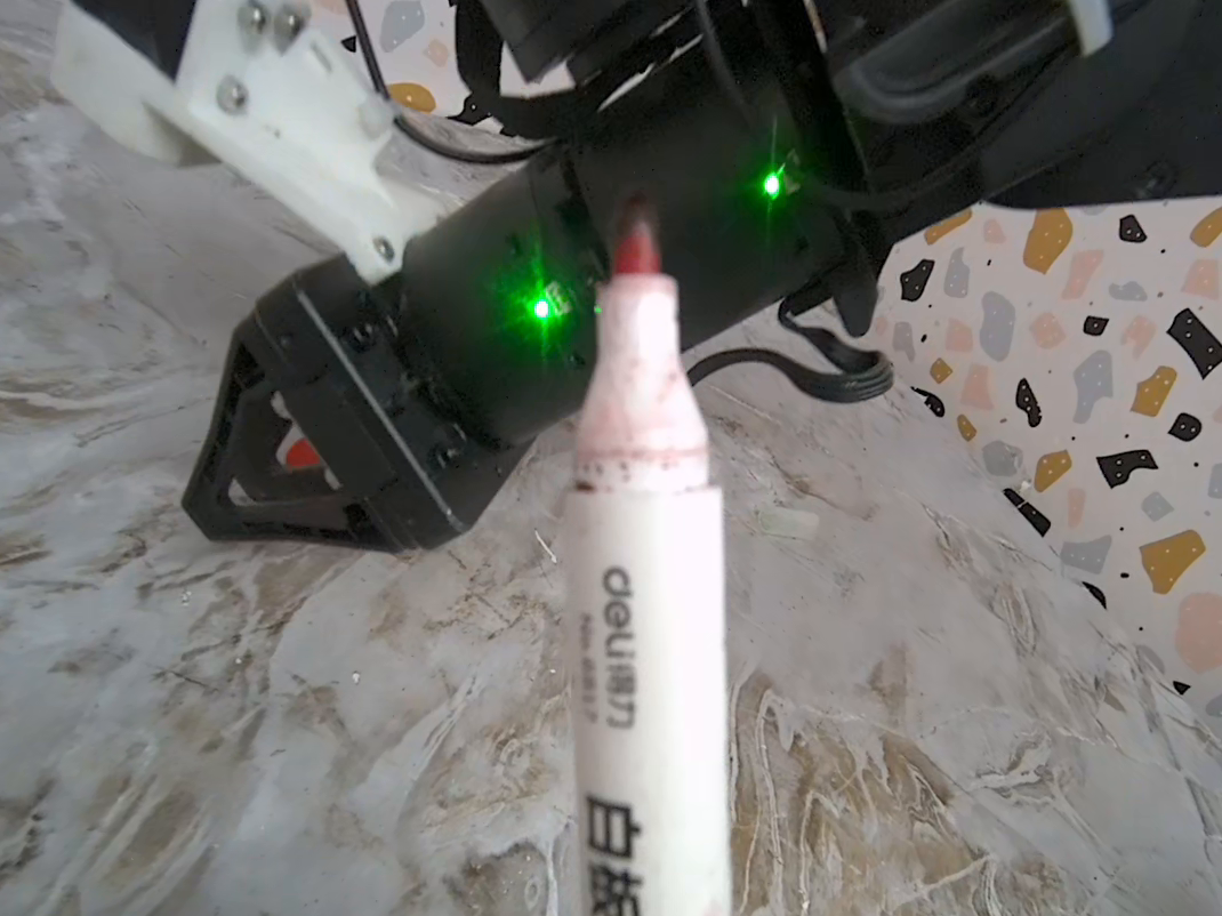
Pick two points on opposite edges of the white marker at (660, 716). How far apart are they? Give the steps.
True size ≈ 1.3 cm
Opposite edges: (574, 719), (726, 714)
Apparent size = √((726 - 574)² + (719 - 714)²) = 152 px
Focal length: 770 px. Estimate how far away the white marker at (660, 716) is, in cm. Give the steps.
Depth = focal length · true size / apparent size = 770 · 1.3 / 152 = 6.6 cm
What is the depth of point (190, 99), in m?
0.18
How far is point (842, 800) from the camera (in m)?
0.35
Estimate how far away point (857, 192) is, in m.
0.16
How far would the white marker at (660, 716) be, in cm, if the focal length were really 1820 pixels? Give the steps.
Depth = focal length · true size / apparent size = 1820 · 1.3 / 152 = 15.6 cm
